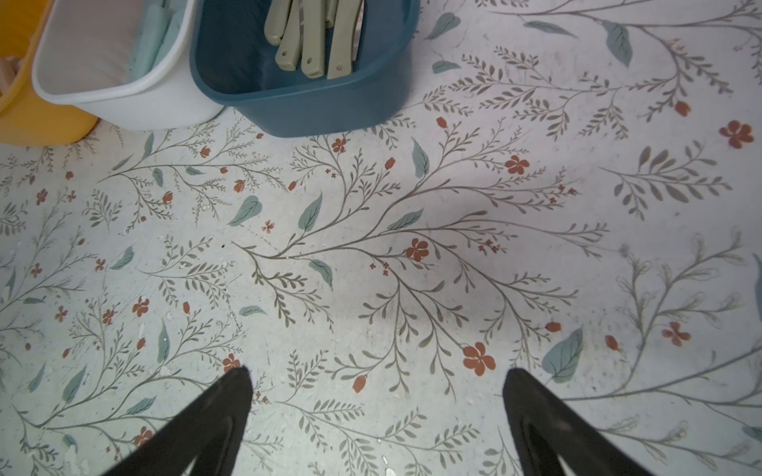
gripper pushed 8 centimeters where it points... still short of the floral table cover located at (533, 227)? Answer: Yep.
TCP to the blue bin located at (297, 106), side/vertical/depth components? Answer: Left 5.6 centimeters / up 7.9 centimeters / forward 13.7 centimeters.
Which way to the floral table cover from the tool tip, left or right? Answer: Right.
